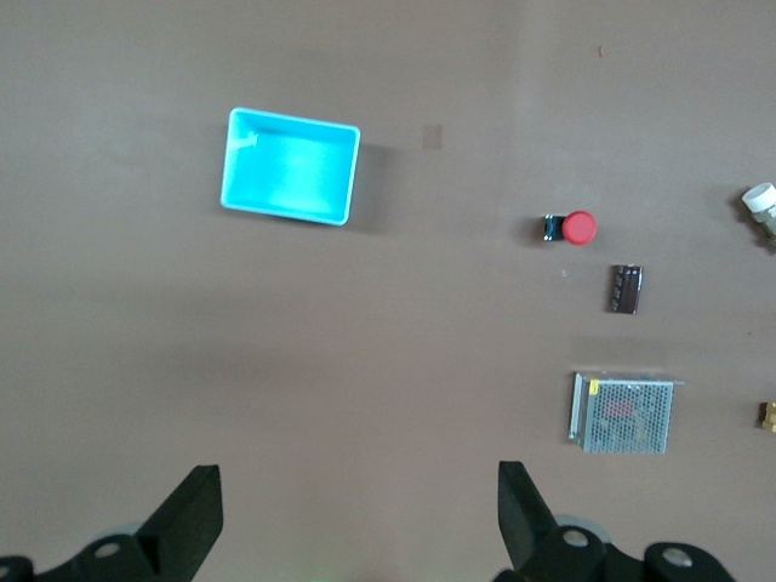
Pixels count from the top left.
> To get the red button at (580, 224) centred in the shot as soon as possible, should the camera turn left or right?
right
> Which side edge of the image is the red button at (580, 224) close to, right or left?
right
